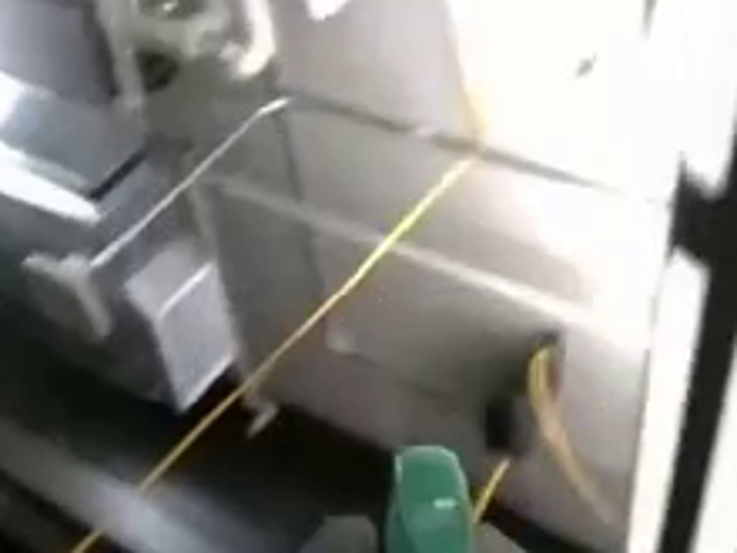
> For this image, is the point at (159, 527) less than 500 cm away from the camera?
Yes
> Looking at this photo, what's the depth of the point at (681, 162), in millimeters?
1448
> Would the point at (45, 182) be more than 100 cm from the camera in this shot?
Yes
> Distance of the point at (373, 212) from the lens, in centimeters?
306.4
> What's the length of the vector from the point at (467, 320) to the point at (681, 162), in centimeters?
171.3
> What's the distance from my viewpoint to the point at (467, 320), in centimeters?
313.5
